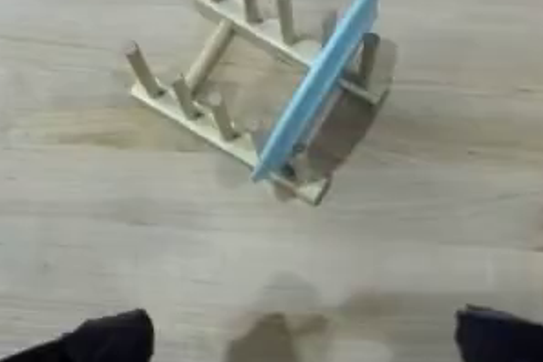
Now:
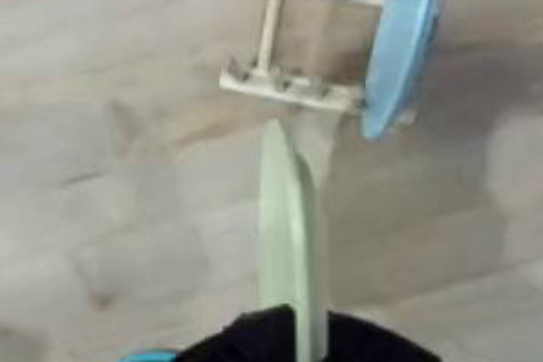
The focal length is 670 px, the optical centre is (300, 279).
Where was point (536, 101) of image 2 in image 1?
[452, 225]
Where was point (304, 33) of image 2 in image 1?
[239, 76]
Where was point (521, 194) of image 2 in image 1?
[409, 318]
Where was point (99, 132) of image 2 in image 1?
out of view
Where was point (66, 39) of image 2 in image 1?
[1, 0]
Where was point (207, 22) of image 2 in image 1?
[146, 34]
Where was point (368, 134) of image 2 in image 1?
[250, 173]
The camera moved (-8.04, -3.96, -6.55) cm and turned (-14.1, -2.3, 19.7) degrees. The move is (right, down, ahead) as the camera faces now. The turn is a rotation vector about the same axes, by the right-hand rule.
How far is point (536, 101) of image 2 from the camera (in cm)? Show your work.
Same point in image 1: (452, 225)
Lens distortion: small
With the camera's turn undone = (452, 225) rotated by (14.1, 2.3, -19.7) degrees = (432, -4)
Shift in y = -4 − 101 = -105 px
Pixels from centre = -4 − 279 = -283 px
Depth = (focal length × move down − pixels from centre × move ahead) ÷ shift = (670 × (-3.96) − (-283) × (-6.55)) ÷ (-105) = (-2653.2 − 1853.65) ÷ (-105) = -4506.85 ÷ (-105) = 42.9 cm
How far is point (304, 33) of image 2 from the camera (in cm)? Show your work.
Same point in image 1: (239, 76)
Lens distortion: small
With the camera's turn undone = (239, 76) rotated by (14.1, 2.3, -19.7) degrees = (159, -85)
Shift in x = 159 − 304 = -145 px
Pixels from centre = 159 − 300 = -141 px
Depth = (focal length × move right − pixels from centre × move ahead) ÷ shift = (670 × (-8.04) − (-141) × (-6.55)) ÷ (-145) = (-5386.8 − 923.55) ÷ (-145) = -6310.35 ÷ (-145) = 43.5 cm
